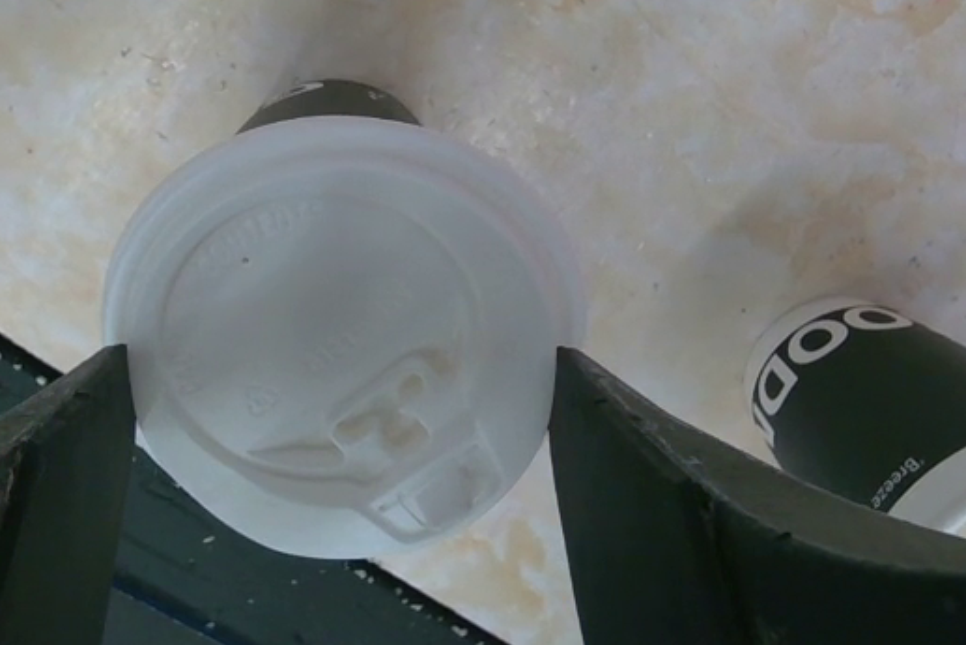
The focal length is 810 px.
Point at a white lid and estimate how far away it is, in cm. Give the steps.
Position in the image: (342, 288)
Edge pixels: (256, 541), (409, 126)
Apparent span = √((409 - 256)² + (541 - 126)²) = 442 px
Physical span ≈ 8.3 cm
Distance = focal length · physical span / apparent span = 810 · 8.3 / 442 = 15.2 cm
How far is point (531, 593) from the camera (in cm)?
33.7
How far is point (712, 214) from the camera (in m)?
0.28
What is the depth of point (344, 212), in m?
0.14
